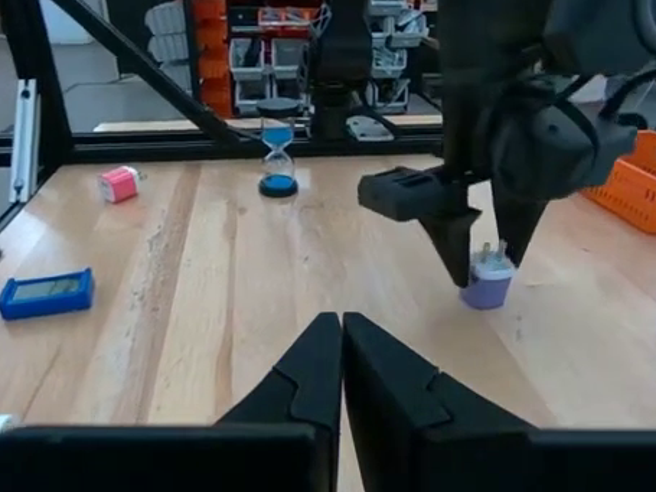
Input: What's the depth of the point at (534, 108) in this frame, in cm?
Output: Approximately 27.7 cm.
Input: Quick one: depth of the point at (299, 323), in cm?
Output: It's 34.1 cm away.
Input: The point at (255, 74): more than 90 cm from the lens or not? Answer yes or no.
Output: Yes.
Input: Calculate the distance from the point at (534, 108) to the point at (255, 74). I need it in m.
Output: Somewhere around 2.123 m.
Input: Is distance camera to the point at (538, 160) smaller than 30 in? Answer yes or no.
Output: Yes.
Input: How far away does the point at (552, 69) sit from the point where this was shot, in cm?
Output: About 24.4 cm from the camera.
